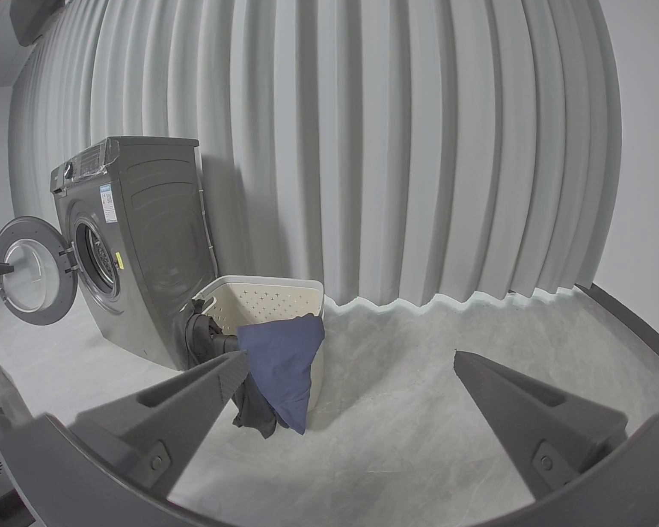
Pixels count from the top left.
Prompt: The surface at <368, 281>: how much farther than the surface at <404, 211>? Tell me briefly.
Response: Something like 0.150 m.

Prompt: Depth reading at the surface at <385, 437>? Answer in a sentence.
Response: The camera is 0.540 m from the surface at <385, 437>.

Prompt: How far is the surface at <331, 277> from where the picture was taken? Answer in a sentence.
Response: The surface at <331, 277> sits about 1.085 m away.

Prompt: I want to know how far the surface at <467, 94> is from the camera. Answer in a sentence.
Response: The surface at <467, 94> sits about 0.666 m away.

